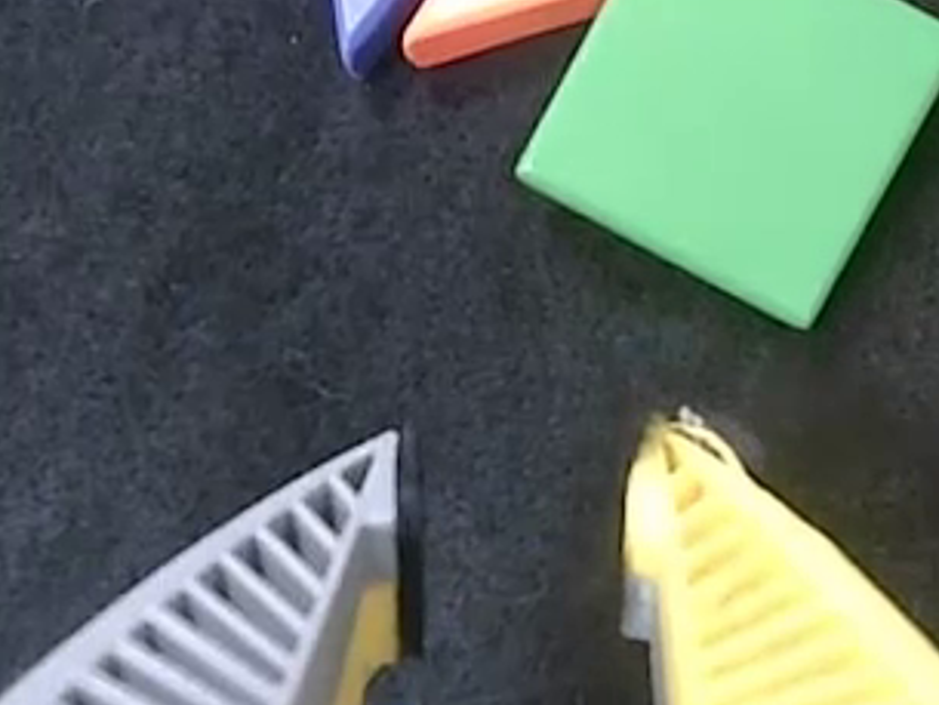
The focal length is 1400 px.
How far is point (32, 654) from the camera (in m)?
0.155
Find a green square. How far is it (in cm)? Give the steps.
Position in the image: (749, 87)
Edges: (591, 26), (886, 186)
Apparent size = √((886 − 591)² + (186 − 26)²) = 336 px
Physical size ≈ 3.5 cm
Depth = focal length × physical size / apparent size = 1400 × 3.5 / 336 = 14.6 cm
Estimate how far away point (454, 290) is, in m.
0.157
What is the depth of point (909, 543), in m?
0.146
